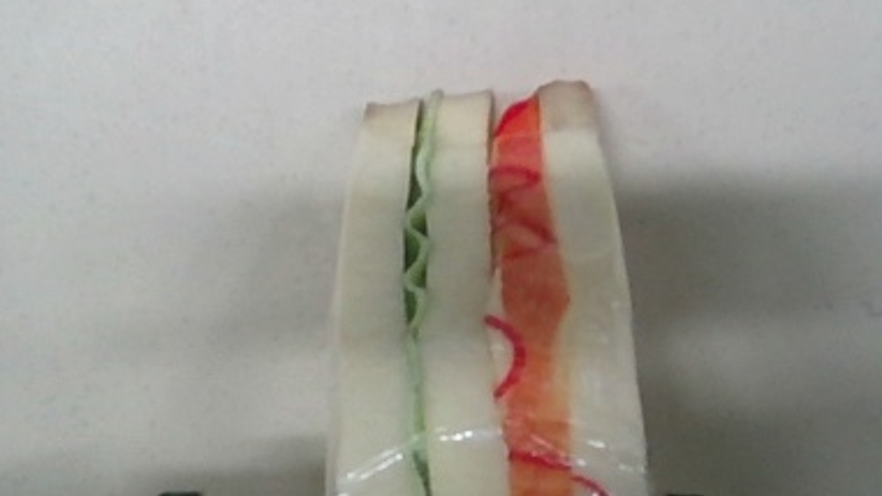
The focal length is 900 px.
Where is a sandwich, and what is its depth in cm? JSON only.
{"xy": [489, 427], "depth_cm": 13.6}
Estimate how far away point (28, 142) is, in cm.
18.3
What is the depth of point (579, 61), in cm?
19.0
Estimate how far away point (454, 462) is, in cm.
13.3
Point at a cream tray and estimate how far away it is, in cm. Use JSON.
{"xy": [38, 126], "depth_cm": 18.3}
